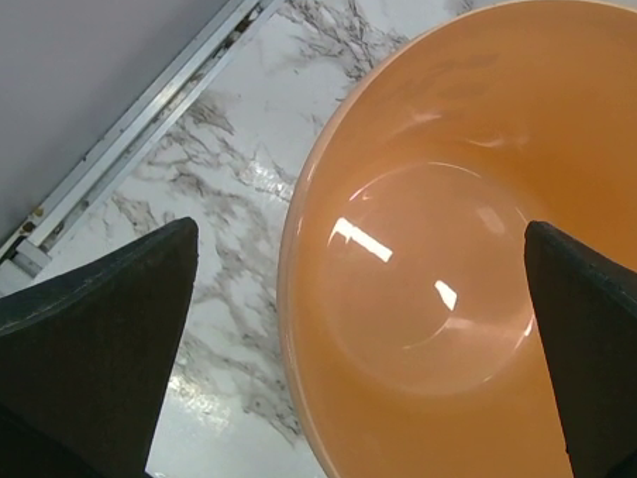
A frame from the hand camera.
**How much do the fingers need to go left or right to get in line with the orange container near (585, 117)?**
12.5 cm right

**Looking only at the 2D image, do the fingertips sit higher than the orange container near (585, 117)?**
Nope

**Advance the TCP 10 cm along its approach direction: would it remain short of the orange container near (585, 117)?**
Yep

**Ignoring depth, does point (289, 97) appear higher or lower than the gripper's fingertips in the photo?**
Higher

